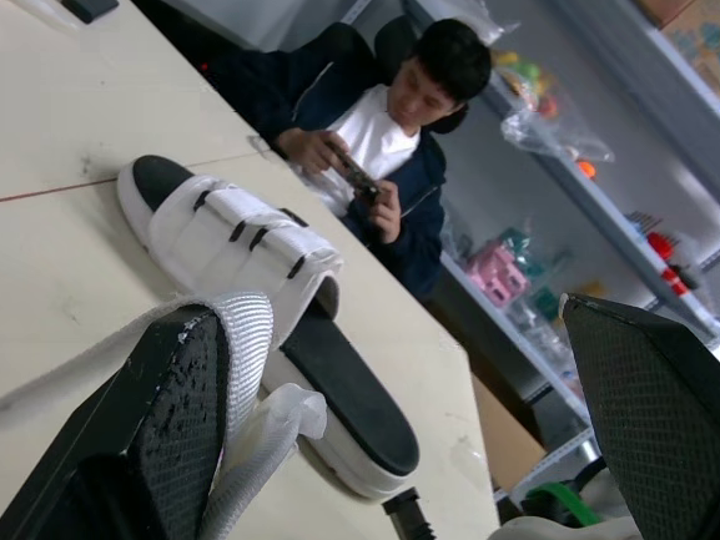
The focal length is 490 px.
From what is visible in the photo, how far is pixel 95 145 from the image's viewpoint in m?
0.337

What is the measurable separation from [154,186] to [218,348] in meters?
0.246

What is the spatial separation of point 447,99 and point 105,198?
933 millimetres

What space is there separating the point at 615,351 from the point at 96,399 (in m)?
0.080

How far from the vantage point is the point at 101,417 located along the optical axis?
62 millimetres

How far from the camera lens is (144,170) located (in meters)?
0.310

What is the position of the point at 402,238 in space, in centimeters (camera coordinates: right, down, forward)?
(9.6, -6.9, 109.6)

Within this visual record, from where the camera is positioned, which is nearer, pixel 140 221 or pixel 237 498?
pixel 237 498

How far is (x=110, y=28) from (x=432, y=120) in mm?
789

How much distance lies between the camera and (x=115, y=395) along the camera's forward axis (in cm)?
6.4

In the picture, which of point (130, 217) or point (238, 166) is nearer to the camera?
point (130, 217)

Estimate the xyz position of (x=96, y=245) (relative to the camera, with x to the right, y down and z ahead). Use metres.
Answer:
(-0.143, -0.014, 0.268)

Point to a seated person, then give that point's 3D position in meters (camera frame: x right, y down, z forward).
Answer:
[378, 109], at (0.046, -0.385, 1.177)

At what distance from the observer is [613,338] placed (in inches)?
3.27

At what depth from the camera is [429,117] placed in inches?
45.58

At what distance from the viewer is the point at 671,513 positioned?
0.068 m

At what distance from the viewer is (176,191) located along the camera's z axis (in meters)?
0.282

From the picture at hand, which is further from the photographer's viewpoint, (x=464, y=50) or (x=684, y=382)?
(x=464, y=50)
